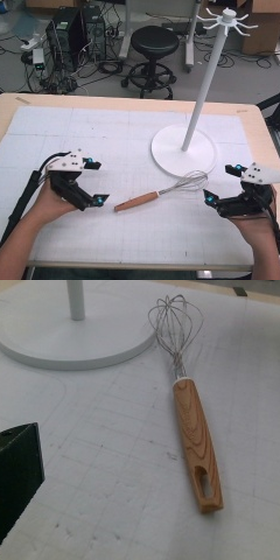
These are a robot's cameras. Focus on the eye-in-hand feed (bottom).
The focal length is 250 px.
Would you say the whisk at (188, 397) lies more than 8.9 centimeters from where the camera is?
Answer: Yes
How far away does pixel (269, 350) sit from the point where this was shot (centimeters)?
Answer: 33.1 centimeters
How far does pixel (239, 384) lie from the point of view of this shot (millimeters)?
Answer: 275 millimeters
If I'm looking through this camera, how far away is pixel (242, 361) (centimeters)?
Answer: 30.8 centimeters
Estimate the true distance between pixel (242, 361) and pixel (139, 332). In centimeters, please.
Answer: 13.0 centimeters
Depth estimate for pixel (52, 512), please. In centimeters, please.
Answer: 16.4 centimeters
